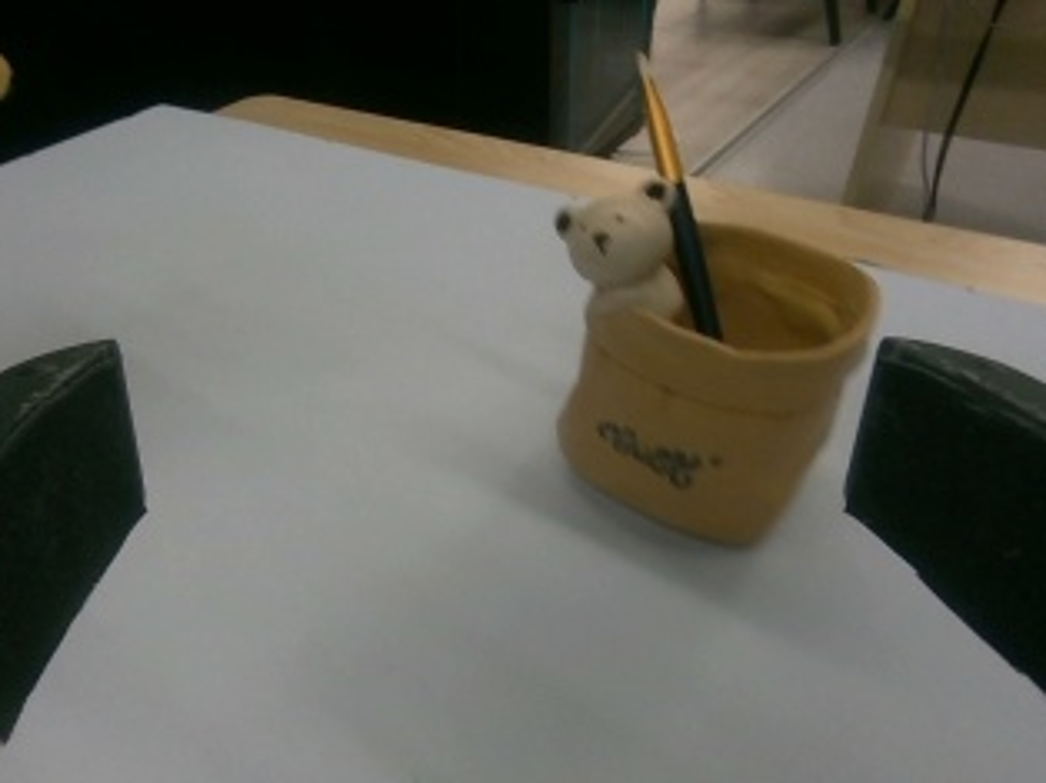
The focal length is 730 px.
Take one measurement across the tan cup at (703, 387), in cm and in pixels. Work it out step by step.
Real size ≈ 9.6 cm
Edges: (648, 515), (771, 234)
Size in the image = √((771 - 648)² + (515 - 234)²) = 307 px
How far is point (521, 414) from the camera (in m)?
0.283
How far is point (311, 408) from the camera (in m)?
0.296
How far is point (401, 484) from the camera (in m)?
0.259
